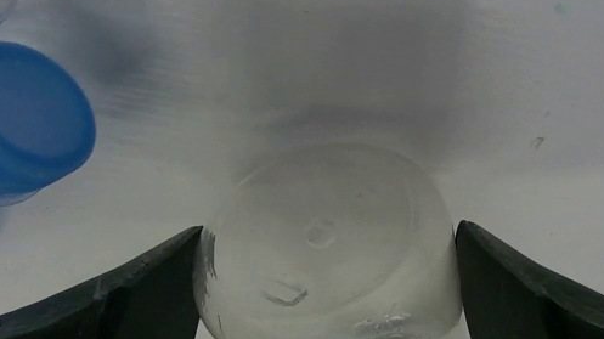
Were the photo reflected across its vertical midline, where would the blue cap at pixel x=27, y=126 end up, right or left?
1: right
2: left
1

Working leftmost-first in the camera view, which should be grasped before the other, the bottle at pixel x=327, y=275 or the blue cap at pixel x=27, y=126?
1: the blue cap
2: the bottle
1

